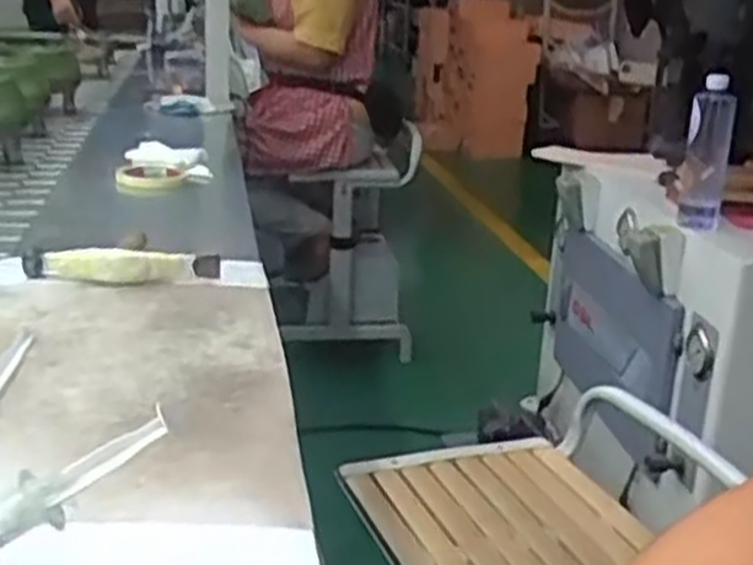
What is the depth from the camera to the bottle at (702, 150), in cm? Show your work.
Edges: (719, 69), (692, 229)
Actual size across the line of sight ≈ 25.1 cm
Apparent size = √((719 - 692)² + (229 - 69)²) = 162 px
Focal length ≈ 980 px
Depth = focal length × actual size / apparent size = 980 × 25.1 / 162 = 151.8 cm
